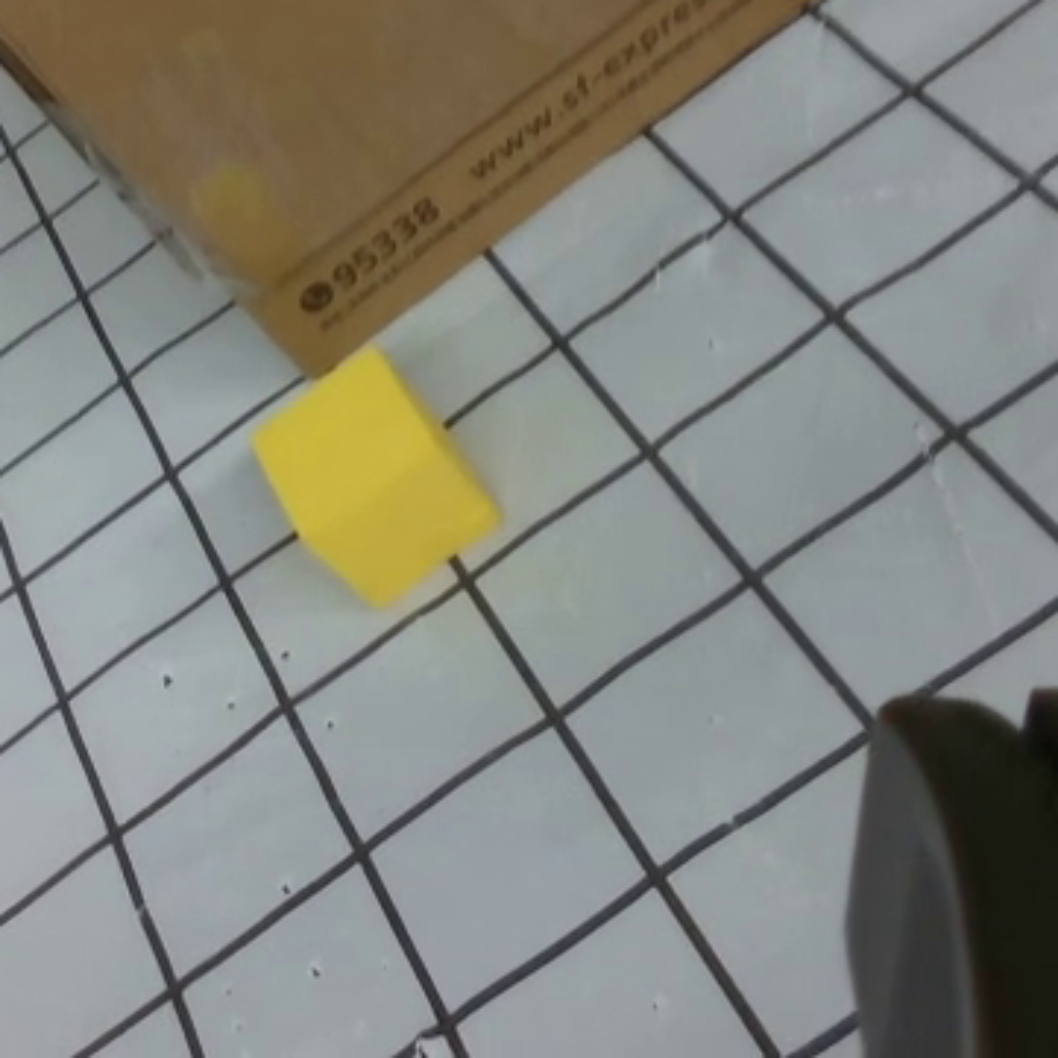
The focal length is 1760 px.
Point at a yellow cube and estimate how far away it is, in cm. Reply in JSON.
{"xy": [367, 473], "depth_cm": 37.3}
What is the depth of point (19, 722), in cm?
42.8
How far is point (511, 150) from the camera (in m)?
0.418
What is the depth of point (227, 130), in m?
0.373
